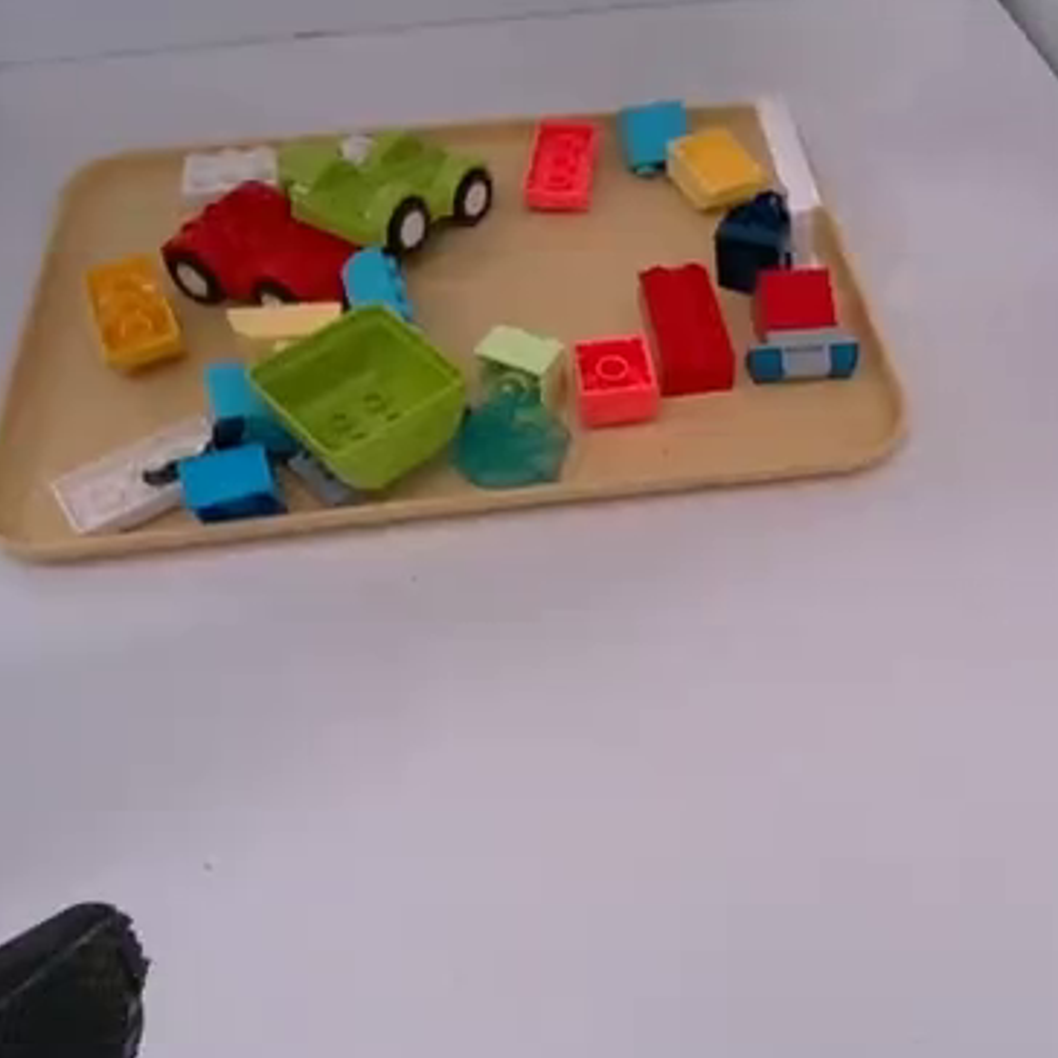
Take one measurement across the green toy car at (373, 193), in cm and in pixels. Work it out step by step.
Physical size ≈ 9.6 cm
Opposite edges: (286, 193), (489, 193)
Size in pixels = 489 − 286 = 203 px
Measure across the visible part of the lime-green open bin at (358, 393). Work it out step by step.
Physical size ≈ 7.0 cm
Opposite edges: (318, 333), (426, 463)
Size in pixels = √((426 − 318)² + (463 − 333)²) = 169 px
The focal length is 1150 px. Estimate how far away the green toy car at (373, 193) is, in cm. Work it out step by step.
Depth = focal length × physical size ÷ size in pixels = 1150 × 9.6 ÷ 203 = 54.4 cm
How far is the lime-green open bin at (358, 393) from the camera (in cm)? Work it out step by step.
Depth = focal length × physical size ÷ size in pixels = 1150 × 7.0 ÷ 169 = 47.6 cm
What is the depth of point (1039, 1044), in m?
0.340
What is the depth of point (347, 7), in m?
0.686
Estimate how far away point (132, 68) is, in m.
0.668
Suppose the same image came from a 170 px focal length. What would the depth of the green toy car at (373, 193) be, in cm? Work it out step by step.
Depth = focal length × physical size ÷ size in pixels = 170 × 9.6 ÷ 203 = 8.0 cm
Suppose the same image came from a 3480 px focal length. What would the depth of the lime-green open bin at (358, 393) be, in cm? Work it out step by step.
Depth = focal length × physical size ÷ size in pixels = 3480 × 7.0 ÷ 169 = 144.1 cm
